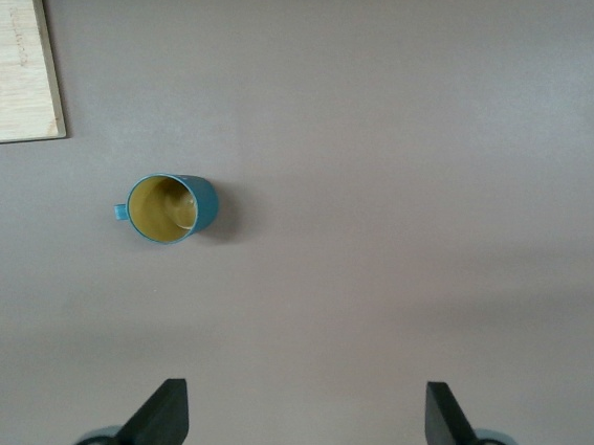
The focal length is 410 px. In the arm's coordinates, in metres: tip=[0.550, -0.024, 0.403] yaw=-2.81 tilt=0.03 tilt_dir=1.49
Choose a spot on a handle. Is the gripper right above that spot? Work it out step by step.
Handle: pixel (119, 209)
Where the gripper would land: (330, 244)
Gap right in the image ≈ -0.247 m
Gap up in the image ≈ 0.057 m
Image right, in the arm's axes = (cos(yaw), sin(yaw)) = (cos(-2.81), sin(-2.81)) = (-0.946, -0.326)
Image up, in the arm's axes = (-sin(yaw), cos(yaw)) = (0.326, -0.946)
Move = gap right × image right + gap up × image up = -0.247 × (-0.946, -0.326) + 0.057 × (0.326, -0.946) = (0.252, 0.027) m
Target = tip + move = (0.550, -0.024) + (0.252, 0.027) = (0.802, 0.003) m
Length of the move = √(0.252² + 0.027²) = 0.253 m
Lined up (within 0.02 m)? 0.253 ≥ 0.02, so no
